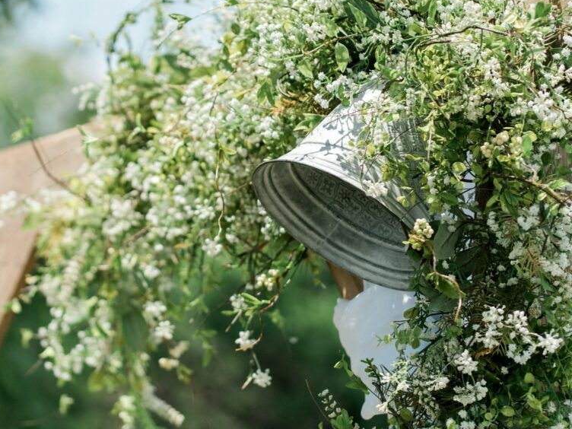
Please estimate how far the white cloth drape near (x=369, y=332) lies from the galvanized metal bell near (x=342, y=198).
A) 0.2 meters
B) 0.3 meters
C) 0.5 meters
A

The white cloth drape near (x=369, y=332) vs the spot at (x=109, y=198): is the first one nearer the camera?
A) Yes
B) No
A

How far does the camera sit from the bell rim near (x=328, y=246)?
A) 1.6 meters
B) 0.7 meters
A

